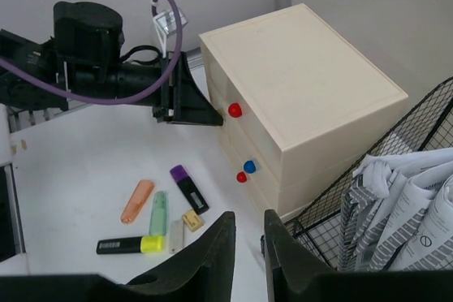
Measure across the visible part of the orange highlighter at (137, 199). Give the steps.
True span: about 8.5 cm
Opposite edges: (124, 223), (149, 180)
Apparent span = sqrt((149 - 124)^2 + (223 - 180)^2) = 50 px
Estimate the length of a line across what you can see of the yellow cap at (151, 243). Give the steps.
True span: about 3.6 cm
Opposite edges: (141, 244), (164, 243)
Apparent span = sqrt((164 - 141)^2 + (244 - 243)^2) = 23 px
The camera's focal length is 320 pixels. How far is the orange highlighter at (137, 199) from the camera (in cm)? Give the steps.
Distance from the camera = focal length * true span / apparent span = 320 * 8.5 / 50 = 54.4 cm
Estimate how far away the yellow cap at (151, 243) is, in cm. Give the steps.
Distance from the camera = focal length * true span / apparent span = 320 * 3.6 / 23 = 50.1 cm
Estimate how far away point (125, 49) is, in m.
0.78
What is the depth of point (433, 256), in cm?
29.5
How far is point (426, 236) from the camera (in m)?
0.29
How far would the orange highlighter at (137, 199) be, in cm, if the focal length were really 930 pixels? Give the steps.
Distance from the camera = focal length * true span / apparent span = 930 * 8.5 / 50 = 158.1 cm
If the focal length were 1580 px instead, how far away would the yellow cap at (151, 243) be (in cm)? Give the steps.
Distance from the camera = focal length * true span / apparent span = 1580 * 3.6 / 23 = 247.3 cm
